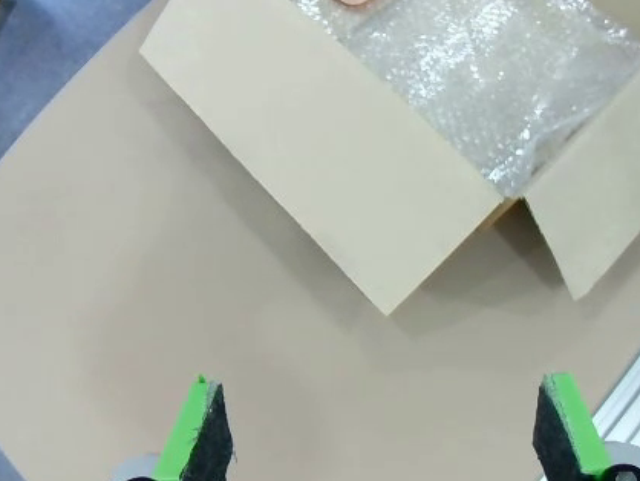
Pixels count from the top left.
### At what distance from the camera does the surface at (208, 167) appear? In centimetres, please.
50.2 cm, roughly.

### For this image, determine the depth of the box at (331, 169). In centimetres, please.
42.5 cm.

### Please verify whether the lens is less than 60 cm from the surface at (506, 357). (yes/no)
Yes

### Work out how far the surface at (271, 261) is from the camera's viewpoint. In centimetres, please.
The depth is 48.0 cm.

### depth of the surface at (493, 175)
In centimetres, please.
Its depth is about 45.8 cm.

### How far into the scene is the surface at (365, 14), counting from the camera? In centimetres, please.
I'd estimate 50.6 cm.

